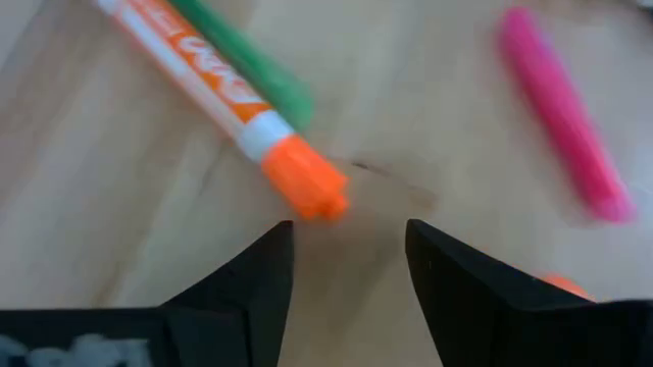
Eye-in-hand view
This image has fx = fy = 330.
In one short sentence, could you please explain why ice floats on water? Ice floats because it is less dense than liquid water.
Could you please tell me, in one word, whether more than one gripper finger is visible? Yes
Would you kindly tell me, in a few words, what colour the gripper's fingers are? They are black.
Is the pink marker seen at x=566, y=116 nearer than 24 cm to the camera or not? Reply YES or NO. YES.
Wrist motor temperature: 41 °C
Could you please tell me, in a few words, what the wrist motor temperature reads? 41 °C
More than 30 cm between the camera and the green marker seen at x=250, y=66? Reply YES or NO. NO.
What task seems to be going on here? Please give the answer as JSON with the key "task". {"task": "picking up markers from a table"}
